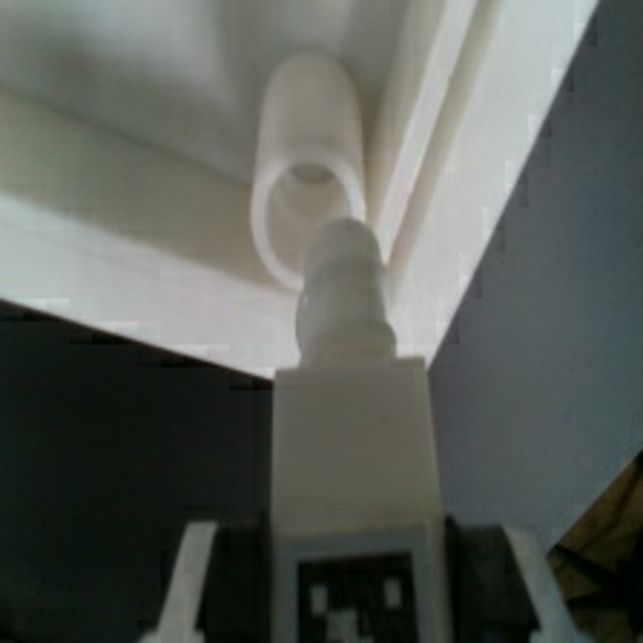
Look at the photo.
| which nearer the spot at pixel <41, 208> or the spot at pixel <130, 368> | The spot at pixel <41, 208> |
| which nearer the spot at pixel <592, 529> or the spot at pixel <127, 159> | The spot at pixel <127, 159> |
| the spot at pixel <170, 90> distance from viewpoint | 5.6 inches |
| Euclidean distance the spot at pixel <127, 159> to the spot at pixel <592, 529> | 58.1 inches |
